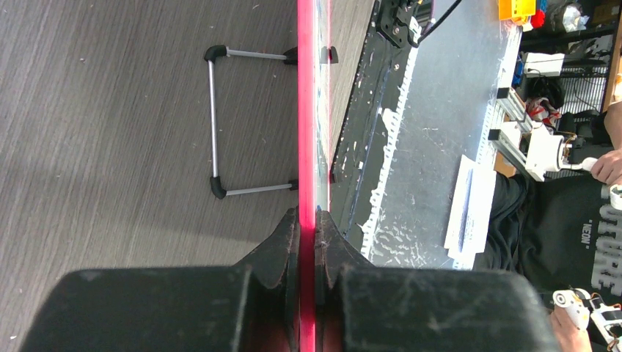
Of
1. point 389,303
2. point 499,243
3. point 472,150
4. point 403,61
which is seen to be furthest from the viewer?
point 499,243

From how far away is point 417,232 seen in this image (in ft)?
2.048

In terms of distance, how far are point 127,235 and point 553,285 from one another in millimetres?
1127

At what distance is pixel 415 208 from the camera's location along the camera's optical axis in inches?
24.01

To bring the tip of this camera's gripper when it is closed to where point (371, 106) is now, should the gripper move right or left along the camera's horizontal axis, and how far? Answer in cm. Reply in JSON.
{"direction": "right", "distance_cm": 9.8}

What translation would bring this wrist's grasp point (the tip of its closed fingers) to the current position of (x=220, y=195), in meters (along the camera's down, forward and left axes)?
(0.001, 0.195, 0.096)

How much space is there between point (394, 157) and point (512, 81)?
57.9 centimetres

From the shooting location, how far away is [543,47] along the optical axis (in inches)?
109.37

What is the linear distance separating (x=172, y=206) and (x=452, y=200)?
60.5 centimetres

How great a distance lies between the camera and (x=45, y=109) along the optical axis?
9.61 inches

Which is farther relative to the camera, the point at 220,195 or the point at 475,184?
the point at 475,184

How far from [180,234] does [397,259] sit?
1.332ft

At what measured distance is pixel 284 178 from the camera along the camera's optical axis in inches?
15.81

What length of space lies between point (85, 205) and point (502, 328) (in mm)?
317

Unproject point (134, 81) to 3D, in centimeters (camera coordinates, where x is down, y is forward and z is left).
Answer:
(-8.7, 28.2, 15.8)

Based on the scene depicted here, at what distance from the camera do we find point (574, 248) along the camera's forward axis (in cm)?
91.8

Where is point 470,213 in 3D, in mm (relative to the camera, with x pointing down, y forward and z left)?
(86, 760, -386)

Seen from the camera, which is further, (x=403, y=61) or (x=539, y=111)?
(x=539, y=111)

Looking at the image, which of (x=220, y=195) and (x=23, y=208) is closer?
(x=23, y=208)

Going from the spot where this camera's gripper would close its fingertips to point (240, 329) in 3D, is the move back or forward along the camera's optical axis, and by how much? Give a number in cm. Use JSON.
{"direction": "back", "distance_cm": 11.8}

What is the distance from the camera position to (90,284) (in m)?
0.033

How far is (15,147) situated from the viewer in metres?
0.235

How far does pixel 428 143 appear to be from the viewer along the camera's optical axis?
618 mm

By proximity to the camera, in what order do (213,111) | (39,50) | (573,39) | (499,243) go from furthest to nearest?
1. (573,39)
2. (499,243)
3. (213,111)
4. (39,50)

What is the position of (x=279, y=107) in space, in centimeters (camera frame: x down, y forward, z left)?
(-8.6, 38.5, 3.7)

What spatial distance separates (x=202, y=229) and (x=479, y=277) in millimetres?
335

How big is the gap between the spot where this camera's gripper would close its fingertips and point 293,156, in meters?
0.262
